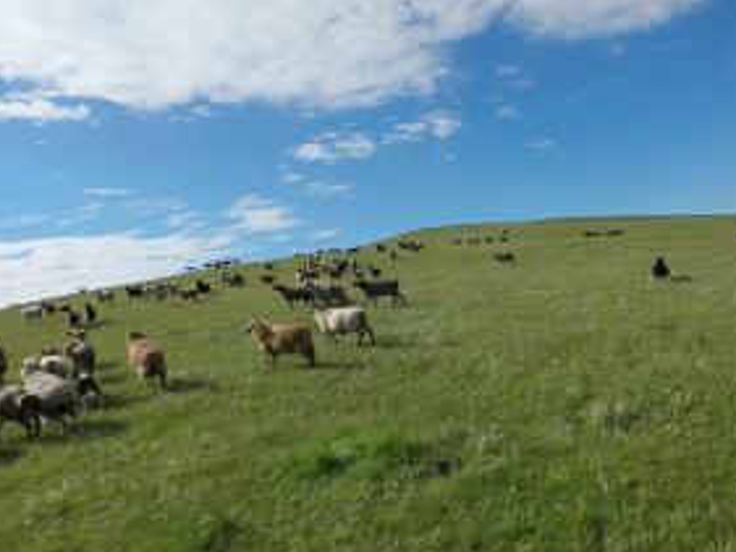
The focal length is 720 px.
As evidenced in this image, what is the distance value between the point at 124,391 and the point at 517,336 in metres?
13.2

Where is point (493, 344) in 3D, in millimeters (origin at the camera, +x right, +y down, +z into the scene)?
(4033, 2209, 22393)

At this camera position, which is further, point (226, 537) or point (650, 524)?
point (226, 537)

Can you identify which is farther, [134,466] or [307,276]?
[307,276]

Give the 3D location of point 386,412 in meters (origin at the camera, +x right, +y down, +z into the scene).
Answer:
(0.47, 3.10, 16.03)

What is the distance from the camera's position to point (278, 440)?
49.0ft

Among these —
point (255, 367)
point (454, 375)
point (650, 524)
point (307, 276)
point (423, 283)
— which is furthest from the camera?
point (307, 276)

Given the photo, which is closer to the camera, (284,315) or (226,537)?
(226,537)

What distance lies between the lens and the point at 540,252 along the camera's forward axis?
255ft

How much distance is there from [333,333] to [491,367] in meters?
11.3

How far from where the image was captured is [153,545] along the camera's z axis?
1002cm

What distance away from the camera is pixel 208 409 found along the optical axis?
64.1 feet

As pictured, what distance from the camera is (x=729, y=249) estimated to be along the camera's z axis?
61041mm

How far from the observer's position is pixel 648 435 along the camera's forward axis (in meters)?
11.4

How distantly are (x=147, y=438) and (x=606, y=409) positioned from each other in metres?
10.8

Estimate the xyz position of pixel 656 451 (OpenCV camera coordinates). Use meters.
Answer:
(4.50, 2.75, 10.69)

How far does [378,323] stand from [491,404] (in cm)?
1870

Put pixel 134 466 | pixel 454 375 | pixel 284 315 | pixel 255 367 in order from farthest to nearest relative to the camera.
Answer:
pixel 284 315, pixel 255 367, pixel 454 375, pixel 134 466

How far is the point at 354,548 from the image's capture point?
894 cm

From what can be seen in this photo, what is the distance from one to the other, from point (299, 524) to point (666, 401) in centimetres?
744

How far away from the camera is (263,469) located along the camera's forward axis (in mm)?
12821

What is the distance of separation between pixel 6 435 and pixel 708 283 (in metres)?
31.2

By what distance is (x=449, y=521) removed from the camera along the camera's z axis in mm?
9386
